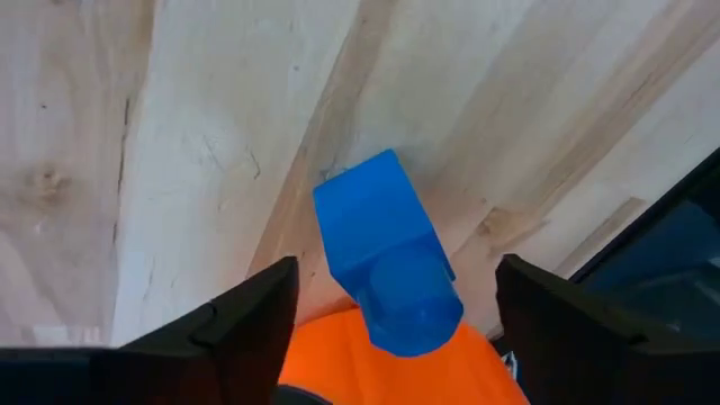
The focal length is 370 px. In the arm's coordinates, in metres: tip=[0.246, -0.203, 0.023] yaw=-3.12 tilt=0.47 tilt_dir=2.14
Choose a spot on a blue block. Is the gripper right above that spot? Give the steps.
Blue block: pixel (383, 259)
Spot straight below the gripper: (396, 269)
Offset right in the picture ≈ -0.006 m
Offset up in the picture ≈ 0.012 m
Picture right, in the arm's axes = (cos(yaw), sin(yaw)) = (cos(-3.12), sin(-3.12)) = (-1.000, -0.022)
Picture up, in the arm's axes = (-sin(yaw), cos(yaw)) = (0.022, -1.000)
Move = offset right · picture right + offset up · picture up = -0.006 · (-1.000, -0.022) + 0.012 · (0.022, -1.000) = (0.006, -0.012) m
Goal = tip + move = (0.246, -0.203) + (0.006, -0.012) = (0.252, -0.215) m
Distance to move = √(0.006² + (-0.012)²) = 0.013 m
Lined up (within 0.02 m)? 0.013 < 0.02, so yes
